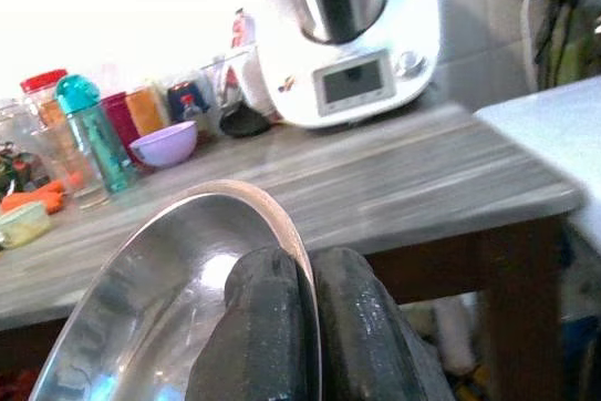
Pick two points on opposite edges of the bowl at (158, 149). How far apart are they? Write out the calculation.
Actual size ≈ 11.8 cm
Edges: (137, 157), (196, 137)
Size in the image = √((196 - 137)² + (157 - 137)²) = 62 px
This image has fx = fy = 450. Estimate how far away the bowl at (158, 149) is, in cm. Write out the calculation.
Depth = focal length · actual size / size in the image = 450 · 11.8 / 62 = 85.6 cm
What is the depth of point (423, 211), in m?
0.367
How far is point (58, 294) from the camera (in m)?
0.449
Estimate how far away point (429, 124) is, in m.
0.584
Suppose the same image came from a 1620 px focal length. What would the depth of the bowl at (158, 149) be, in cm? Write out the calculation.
Depth = focal length · actual size / size in the image = 1620 · 11.8 / 62 = 308.3 cm
